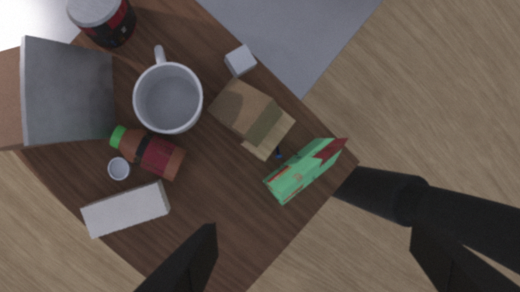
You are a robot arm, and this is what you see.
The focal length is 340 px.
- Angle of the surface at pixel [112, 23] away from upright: 0°
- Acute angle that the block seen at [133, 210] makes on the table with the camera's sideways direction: 17°
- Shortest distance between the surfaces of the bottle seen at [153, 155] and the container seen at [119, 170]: 0.4cm
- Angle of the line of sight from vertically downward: 10°
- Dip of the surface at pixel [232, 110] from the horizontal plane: 40°
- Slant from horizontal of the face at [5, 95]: 0°
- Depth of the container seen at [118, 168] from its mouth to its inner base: 1.2cm
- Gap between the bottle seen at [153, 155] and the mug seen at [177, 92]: 0.7cm
